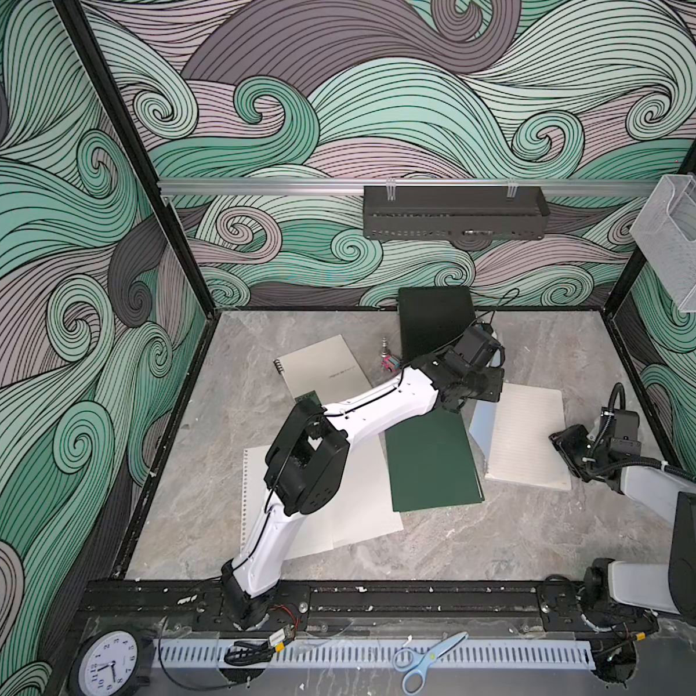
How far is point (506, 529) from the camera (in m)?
0.84
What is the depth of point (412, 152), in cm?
92.7
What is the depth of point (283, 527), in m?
0.56
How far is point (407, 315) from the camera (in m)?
1.15
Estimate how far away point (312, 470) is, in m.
0.52
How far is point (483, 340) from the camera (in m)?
0.68
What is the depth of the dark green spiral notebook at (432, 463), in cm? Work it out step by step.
Endpoints: (389, 468), (474, 458)
Actual size ≈ 19.0 cm
Size in the image = √((474 − 389)² + (468 − 458)²) = 86 px
Focal length ≈ 420 px
Distance = focal length × actual size ÷ size in the image = 420 × 19.0 ÷ 86 = 92.8 cm
